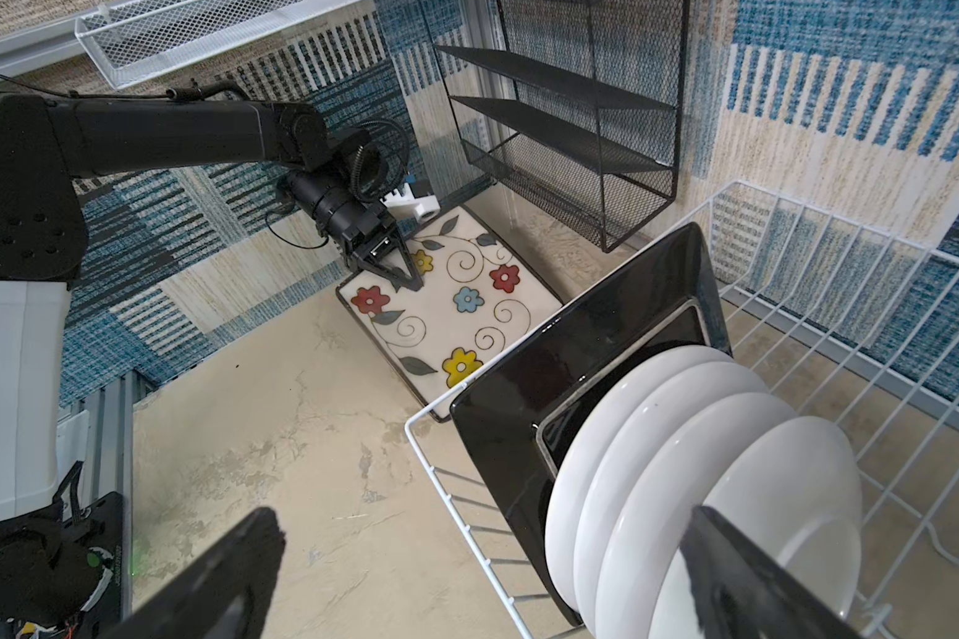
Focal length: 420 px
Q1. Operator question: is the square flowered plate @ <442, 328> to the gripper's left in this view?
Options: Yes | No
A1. Yes

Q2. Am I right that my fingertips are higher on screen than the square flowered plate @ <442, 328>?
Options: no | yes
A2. no

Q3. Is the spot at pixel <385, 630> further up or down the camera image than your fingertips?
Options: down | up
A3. down

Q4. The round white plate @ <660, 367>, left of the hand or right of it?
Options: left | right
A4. right

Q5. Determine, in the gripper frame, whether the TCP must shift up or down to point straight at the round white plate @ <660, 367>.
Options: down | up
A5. down

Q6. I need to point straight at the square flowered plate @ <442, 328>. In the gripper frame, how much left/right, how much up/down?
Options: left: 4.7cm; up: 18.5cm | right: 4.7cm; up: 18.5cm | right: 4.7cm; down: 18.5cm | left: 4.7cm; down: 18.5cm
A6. left: 4.7cm; down: 18.5cm

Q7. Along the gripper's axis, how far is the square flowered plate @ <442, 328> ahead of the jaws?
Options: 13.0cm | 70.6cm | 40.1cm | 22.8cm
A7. 40.1cm

